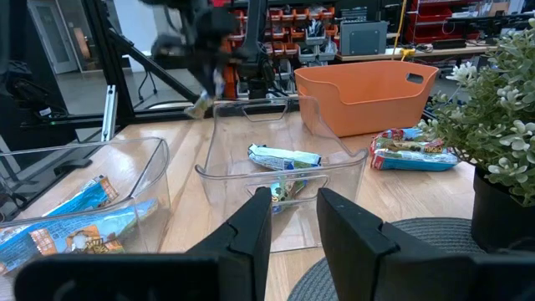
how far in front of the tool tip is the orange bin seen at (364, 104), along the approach 408mm
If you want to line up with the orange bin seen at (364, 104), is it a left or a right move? right
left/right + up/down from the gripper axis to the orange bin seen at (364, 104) 167mm to the right; 41mm down
